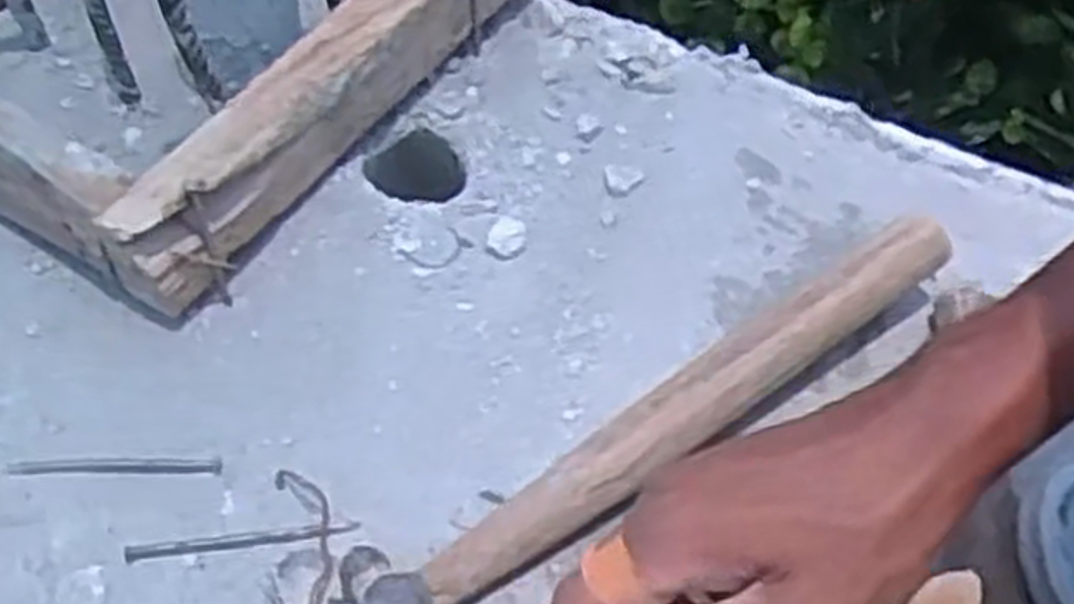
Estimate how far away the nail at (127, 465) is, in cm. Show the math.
Endpoints: (7, 465), (222, 465)
Physical size: about 10.3 cm
Apparent size = 222 - 7 = 215 px
Focal length: about 1290 px
Depth = focal length * physical size / apparent size = 1290 * 10.3 / 215 = 61.8 cm
